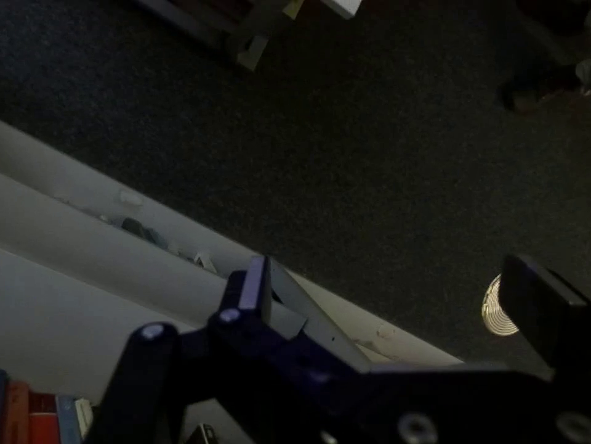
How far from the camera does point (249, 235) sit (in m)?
1.401

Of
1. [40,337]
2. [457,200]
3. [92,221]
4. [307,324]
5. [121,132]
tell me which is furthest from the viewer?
[457,200]

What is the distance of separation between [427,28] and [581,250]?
49.59 inches

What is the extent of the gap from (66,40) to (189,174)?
1.556 feet

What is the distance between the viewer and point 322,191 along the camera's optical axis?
1454 mm

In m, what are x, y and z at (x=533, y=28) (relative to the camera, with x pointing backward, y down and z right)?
(-1.584, -0.737, 0.905)

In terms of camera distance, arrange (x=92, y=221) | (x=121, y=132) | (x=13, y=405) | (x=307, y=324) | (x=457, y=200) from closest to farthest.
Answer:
1. (x=13, y=405)
2. (x=92, y=221)
3. (x=307, y=324)
4. (x=121, y=132)
5. (x=457, y=200)

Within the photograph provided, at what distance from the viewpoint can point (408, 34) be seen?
1433 millimetres

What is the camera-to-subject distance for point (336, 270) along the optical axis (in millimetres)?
1531

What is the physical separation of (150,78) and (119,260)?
0.620 metres

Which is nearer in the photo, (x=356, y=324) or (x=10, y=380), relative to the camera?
(x=10, y=380)

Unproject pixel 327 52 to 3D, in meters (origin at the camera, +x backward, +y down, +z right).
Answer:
(-1.359, -0.548, 0.105)

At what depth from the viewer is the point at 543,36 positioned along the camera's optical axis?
5.276 feet

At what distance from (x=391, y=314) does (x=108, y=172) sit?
44.43 inches

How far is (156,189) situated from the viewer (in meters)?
1.280

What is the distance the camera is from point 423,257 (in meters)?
1.643

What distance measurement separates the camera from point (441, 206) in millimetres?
1622

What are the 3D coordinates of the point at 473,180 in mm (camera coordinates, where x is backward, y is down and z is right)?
(-1644, -164, 699)

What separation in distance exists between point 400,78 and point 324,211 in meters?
0.534

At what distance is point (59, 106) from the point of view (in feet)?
3.810

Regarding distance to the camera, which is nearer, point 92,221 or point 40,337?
point 40,337

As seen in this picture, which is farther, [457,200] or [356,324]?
[457,200]

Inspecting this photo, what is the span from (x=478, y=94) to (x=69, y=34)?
1.363 m
